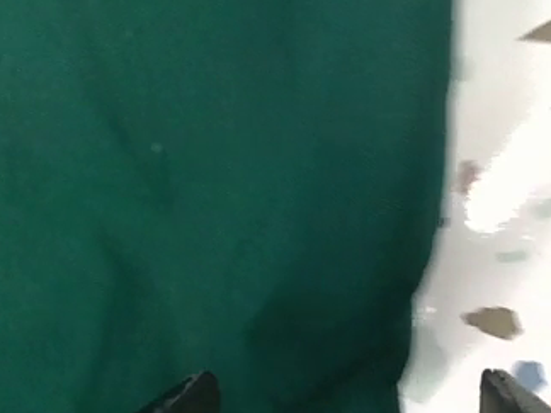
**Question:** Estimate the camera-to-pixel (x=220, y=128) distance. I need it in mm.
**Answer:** Approx. 169 millimetres

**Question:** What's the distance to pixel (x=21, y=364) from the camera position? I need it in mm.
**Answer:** Approx. 176 millimetres

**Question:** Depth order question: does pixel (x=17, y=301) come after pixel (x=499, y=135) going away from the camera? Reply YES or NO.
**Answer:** NO

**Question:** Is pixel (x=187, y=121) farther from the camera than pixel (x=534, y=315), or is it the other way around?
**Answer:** Pixel (x=534, y=315)

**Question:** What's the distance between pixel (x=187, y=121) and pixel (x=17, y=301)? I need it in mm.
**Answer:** Approx. 62 millimetres

